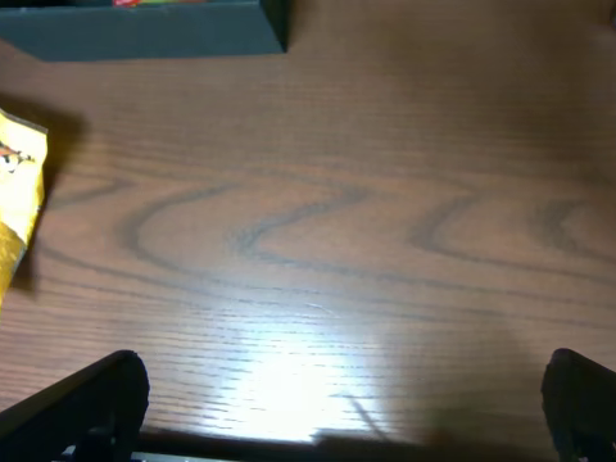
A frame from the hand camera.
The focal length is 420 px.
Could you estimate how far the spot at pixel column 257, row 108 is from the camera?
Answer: 333 mm
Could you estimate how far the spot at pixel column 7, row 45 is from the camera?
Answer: 366 mm
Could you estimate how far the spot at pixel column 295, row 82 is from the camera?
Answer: 329 mm
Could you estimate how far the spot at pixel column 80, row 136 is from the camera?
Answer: 355 mm
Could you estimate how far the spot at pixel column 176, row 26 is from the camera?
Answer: 280 mm
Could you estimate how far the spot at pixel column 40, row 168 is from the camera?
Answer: 321 mm
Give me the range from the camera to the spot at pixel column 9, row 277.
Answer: 338 mm
